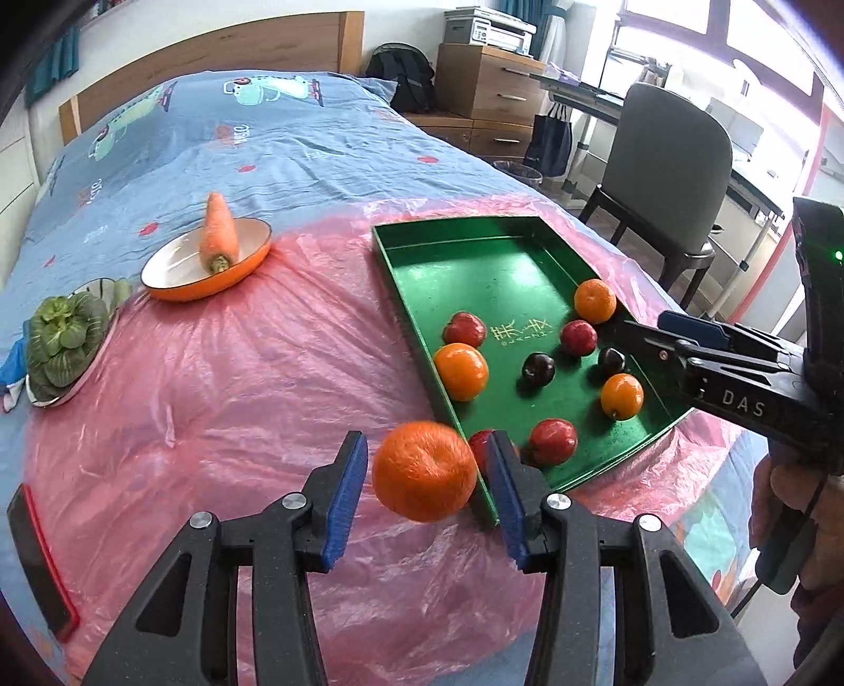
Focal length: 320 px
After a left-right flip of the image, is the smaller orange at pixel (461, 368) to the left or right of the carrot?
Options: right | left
left
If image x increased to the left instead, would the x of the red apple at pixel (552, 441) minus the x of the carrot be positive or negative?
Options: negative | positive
negative
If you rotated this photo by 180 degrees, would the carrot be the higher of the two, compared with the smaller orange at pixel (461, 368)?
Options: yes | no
no
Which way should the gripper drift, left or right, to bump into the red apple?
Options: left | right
right
